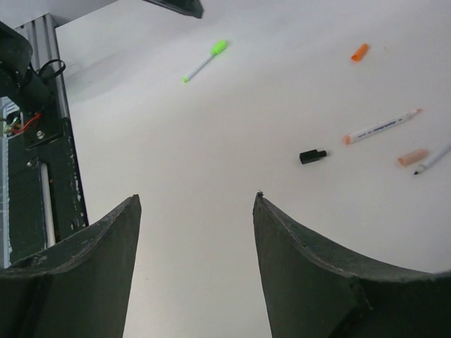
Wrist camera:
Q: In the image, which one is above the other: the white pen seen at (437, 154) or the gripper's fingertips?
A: The white pen seen at (437, 154).
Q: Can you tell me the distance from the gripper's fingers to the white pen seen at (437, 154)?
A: 37.3 cm.
